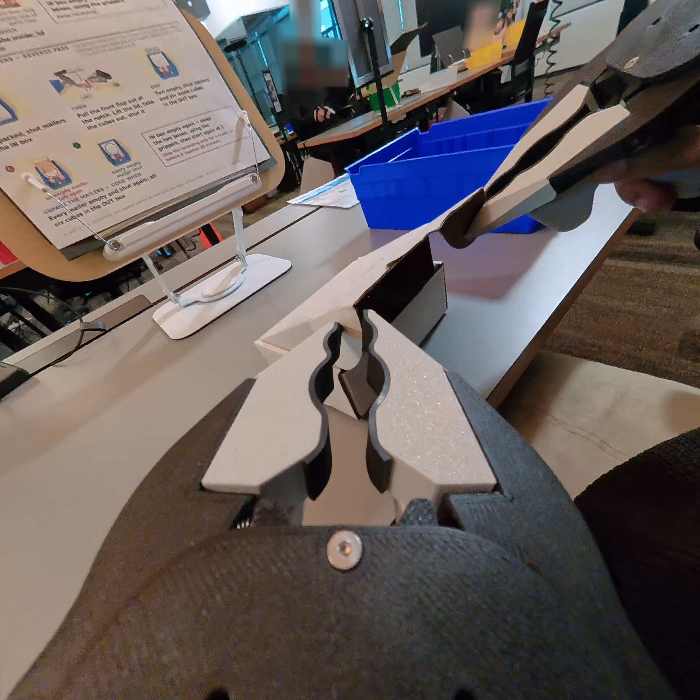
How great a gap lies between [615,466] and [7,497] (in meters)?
0.537

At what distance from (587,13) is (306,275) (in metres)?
7.326

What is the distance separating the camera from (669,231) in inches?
55.07

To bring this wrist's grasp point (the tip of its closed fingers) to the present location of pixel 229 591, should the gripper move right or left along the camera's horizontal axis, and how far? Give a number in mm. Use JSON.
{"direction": "left", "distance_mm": 19}

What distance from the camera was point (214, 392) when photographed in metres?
0.313

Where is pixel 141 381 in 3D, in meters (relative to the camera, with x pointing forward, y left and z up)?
(0.370, 0.263, -0.040)

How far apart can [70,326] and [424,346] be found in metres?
0.717

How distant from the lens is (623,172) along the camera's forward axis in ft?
0.566

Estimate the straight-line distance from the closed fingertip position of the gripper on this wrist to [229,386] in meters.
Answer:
0.213

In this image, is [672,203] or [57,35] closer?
[672,203]

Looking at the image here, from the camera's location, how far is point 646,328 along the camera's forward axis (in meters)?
1.063

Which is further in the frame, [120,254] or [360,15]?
[360,15]

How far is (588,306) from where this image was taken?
3.973 feet

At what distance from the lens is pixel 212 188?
0.379m

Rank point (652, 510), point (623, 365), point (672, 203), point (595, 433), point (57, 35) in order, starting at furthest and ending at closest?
point (623, 365)
point (57, 35)
point (595, 433)
point (672, 203)
point (652, 510)

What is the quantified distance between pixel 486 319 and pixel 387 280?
118 mm

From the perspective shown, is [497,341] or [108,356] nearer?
[497,341]

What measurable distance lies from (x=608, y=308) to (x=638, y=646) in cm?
152.2

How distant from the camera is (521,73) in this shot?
2.866m

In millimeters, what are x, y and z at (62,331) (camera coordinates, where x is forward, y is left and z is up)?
(590, 577, 37)

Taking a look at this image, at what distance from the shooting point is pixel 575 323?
3.823 ft

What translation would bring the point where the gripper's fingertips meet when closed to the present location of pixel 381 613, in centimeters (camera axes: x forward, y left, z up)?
(-10.9, -0.5, -5.3)

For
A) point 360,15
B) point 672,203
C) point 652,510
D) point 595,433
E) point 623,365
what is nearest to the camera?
point 652,510

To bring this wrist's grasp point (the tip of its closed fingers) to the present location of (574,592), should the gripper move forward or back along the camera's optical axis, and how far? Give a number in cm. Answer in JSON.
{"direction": "back", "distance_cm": 10.4}

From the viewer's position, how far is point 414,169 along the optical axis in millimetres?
395

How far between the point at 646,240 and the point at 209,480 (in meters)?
2.043

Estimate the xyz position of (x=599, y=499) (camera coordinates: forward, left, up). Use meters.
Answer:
(0.193, -0.164, -0.099)
